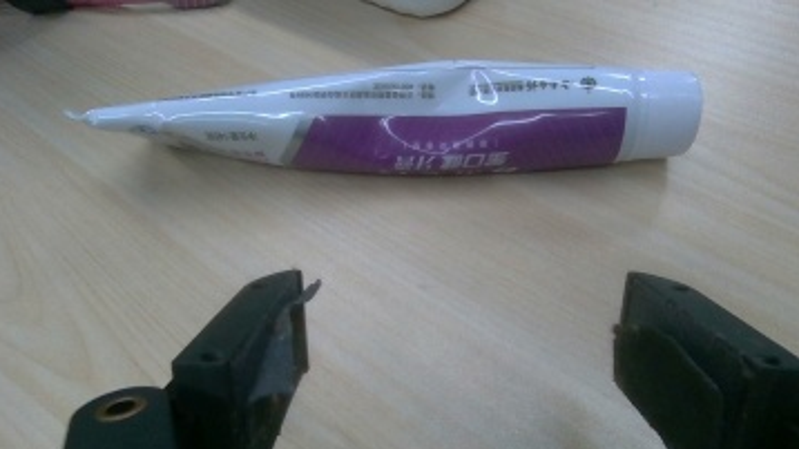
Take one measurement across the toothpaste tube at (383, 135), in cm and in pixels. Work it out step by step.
Physical size ≈ 3.2 cm
Edge pixels: (383, 70), (383, 173)
Apparent size = 173 - 70 = 103 px
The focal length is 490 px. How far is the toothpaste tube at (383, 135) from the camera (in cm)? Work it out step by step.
Distance from the camera = focal length × physical size / apparent size = 490 × 3.2 / 103 = 15.2 cm
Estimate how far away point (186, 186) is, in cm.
18.0
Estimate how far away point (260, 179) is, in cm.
17.9
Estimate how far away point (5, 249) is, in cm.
17.2
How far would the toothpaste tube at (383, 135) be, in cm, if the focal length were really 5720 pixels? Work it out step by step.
Distance from the camera = focal length × physical size / apparent size = 5720 × 3.2 / 103 = 177.7 cm
